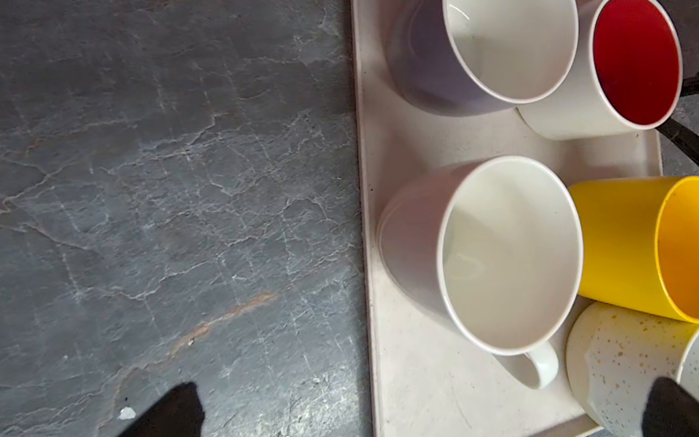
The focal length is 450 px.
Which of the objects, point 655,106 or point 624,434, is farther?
point 624,434

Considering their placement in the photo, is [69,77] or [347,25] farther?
[347,25]

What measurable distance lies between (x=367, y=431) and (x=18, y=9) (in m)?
0.277

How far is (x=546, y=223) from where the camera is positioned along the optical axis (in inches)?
8.73

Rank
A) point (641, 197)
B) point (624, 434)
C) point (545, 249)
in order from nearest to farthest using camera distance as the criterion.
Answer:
point (545, 249), point (641, 197), point (624, 434)

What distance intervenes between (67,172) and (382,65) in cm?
17.3

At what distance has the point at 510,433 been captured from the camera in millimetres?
319

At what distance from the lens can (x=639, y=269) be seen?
0.795 ft

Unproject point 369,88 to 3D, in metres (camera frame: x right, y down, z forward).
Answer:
(0.014, -0.078, 0.279)

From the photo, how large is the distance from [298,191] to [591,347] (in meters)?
0.218

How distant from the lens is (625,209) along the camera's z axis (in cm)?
25.6

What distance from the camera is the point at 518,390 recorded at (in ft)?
1.051

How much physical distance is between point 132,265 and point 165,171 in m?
0.046

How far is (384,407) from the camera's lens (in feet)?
0.957

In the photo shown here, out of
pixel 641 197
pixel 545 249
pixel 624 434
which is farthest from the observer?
pixel 624 434

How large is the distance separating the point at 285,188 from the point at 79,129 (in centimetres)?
10.2

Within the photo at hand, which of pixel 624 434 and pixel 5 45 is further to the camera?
pixel 624 434

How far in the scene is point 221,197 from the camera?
0.856ft

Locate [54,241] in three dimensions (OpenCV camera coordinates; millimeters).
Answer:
(-135, 8, 241)

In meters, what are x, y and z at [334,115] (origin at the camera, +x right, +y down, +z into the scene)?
(-0.008, -0.060, 0.277)

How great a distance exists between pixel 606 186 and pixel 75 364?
0.312 meters

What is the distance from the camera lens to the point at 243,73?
260 mm

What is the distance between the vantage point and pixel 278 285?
27.2cm
